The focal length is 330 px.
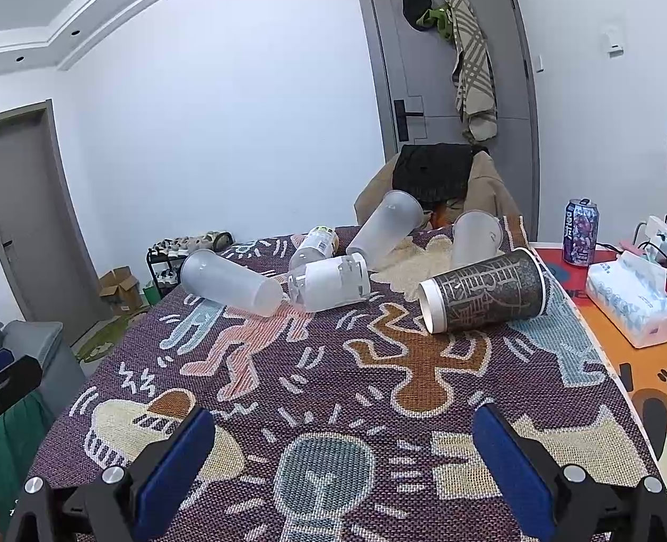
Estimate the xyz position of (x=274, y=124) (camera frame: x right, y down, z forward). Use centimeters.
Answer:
(-34.7, -86.9, 176.8)

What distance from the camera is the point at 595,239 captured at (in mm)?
436

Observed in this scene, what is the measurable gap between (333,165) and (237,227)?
0.751m

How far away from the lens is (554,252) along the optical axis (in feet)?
1.752

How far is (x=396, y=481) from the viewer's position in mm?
203

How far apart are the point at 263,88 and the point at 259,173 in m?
0.536

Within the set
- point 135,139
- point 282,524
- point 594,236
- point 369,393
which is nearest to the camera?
point 282,524

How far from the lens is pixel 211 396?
32.0 cm

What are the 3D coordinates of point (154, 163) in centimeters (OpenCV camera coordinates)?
(-125.7, -80.0, 197.3)

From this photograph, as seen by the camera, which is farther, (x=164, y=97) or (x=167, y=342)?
(x=164, y=97)

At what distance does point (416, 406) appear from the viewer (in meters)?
0.269

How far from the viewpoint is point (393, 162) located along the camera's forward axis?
115.6 cm

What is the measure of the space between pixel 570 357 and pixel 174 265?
2.325 meters

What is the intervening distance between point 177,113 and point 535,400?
7.555ft

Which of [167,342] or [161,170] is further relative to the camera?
[161,170]

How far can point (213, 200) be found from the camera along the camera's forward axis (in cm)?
203.2

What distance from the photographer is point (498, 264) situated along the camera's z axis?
13.07 inches

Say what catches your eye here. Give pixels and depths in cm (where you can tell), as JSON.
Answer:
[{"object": "grey sofa", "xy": [24, 342]}, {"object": "tissue pack", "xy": [634, 303]}, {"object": "drink can", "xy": [581, 226], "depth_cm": 43.3}, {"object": "patterned tablecloth", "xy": [342, 374], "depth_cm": 32.1}, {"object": "chair", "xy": [438, 178], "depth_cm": 100.7}, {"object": "dark patterned paper cup", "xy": [485, 297], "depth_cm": 32.0}]
